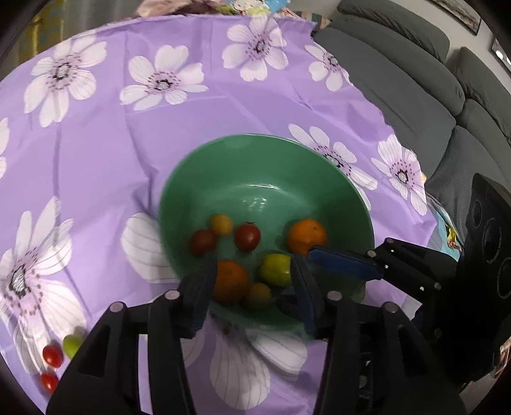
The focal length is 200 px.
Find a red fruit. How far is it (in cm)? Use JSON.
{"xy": [247, 235], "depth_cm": 20.6}
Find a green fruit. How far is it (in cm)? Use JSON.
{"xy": [274, 270], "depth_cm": 18.3}
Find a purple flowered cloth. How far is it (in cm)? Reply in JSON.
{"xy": [100, 117], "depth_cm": 28.6}
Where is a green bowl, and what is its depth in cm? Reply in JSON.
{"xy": [265, 180], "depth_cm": 25.9}
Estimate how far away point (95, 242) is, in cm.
15.6
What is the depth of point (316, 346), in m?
0.15
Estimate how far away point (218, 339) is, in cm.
13.4
